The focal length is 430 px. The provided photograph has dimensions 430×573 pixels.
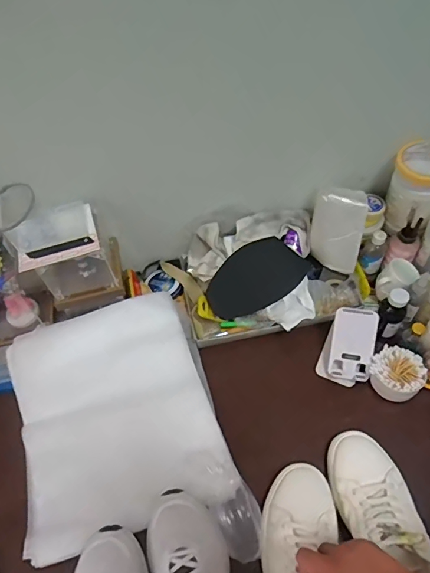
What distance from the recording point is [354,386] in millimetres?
759

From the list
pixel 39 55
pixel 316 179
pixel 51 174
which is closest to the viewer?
pixel 39 55

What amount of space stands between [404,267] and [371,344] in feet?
0.549

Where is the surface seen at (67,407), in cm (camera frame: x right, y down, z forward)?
(-25.5, 20.9, 74.1)

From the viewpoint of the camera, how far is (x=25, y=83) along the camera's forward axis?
0.715 meters

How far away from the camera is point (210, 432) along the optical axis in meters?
0.720

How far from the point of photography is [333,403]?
755mm

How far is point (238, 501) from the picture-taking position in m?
0.613

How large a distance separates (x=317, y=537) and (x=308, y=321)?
0.355m

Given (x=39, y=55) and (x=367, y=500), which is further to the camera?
(x=39, y=55)

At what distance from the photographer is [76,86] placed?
0.728 metres

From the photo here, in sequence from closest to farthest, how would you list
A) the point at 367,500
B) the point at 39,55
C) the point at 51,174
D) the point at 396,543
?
the point at 396,543, the point at 367,500, the point at 39,55, the point at 51,174

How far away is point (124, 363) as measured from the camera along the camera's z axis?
30.21 inches

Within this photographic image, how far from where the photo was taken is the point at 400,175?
78.4 centimetres

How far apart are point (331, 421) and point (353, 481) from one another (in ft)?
0.420

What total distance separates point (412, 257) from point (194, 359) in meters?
0.454

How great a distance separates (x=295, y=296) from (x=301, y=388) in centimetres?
16.7

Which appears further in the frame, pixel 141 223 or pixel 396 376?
pixel 141 223

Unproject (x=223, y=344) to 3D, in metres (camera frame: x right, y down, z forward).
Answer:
(0.017, 0.110, 0.815)

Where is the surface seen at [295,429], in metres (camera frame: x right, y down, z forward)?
(0.139, 0.249, 0.751)

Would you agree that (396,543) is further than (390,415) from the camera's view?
No

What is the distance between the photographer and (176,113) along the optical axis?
0.799 metres

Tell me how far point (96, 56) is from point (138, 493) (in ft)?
2.326
